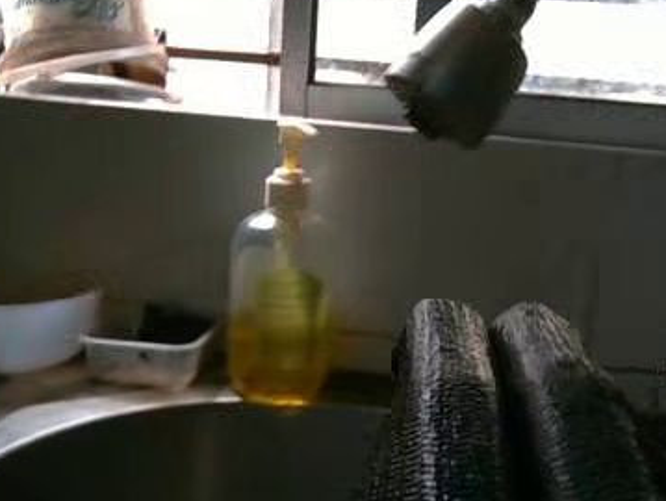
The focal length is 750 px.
(1) Which one is deeper in the image, pixel [481, 64] or pixel [345, 164]? Answer in a sentence.
Solution: In this photo, of pixel [345, 164] and pixel [481, 64], the more distant one is pixel [345, 164].
(2) What's the front-to-back distance from pixel [557, 355] to pixel [230, 362], relative to the camera? Answer in a sentence.
Solution: In this image, pixel [230, 362] is behind pixel [557, 355] by roughly 455 millimetres.
(3) Distance of pixel [557, 355] relative to pixel [230, 362]? Answer in a sentence.
Solution: Between pixel [230, 362] and pixel [557, 355], the distance is 469 millimetres.
(4) Can you tell if pixel [336, 171] is more than 1000 millimetres away from the camera?
Solution: No
